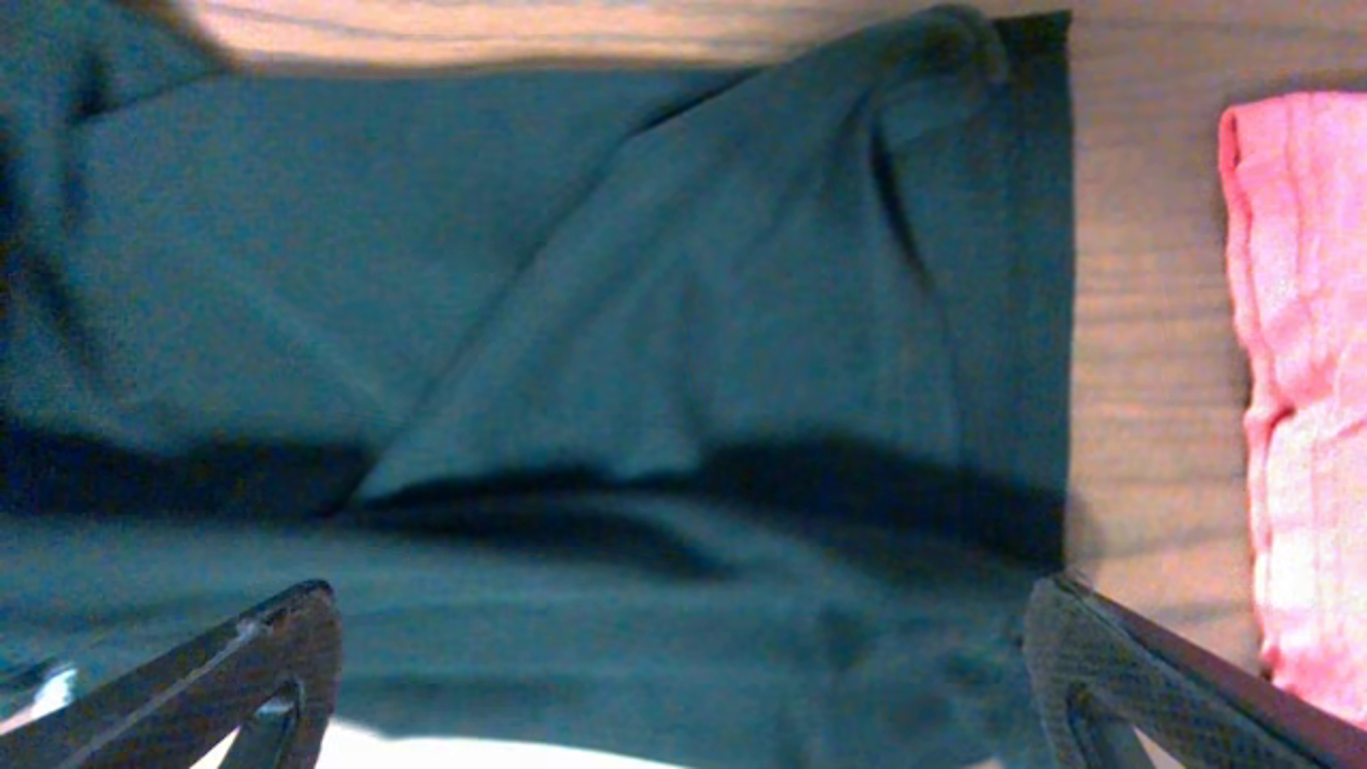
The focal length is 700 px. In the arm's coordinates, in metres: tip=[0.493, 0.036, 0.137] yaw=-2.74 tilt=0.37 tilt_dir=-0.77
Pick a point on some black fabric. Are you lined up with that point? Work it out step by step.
Black fabric: pixel (605, 332)
Spot straight below the gripper: (741, 447)
Offset right in the picture ≈ -0.048 m
Offset up in the picture ≈ 0.039 m
Picture right, in the arm's axes = (cos(yaw), sin(yaw)) = (cos(-2.74), sin(-2.74)) = (-0.920, -0.391)
Picture up, in the arm's axes = (-sin(yaw), cos(yaw)) = (0.391, -0.920)
Move = offset right × picture right + offset up × picture up = -0.048 × (-0.920, -0.391) + 0.039 × (0.391, -0.920) = (0.059, -0.017) m
Goal = tip + move = (0.493, 0.036) + (0.059, -0.017) = (0.552, 0.019) m
Distance to move = √(0.059² + (-0.017)²) = 0.061 m
Lined up (within 0.02 m)? 0.061 ≥ 0.02, so no
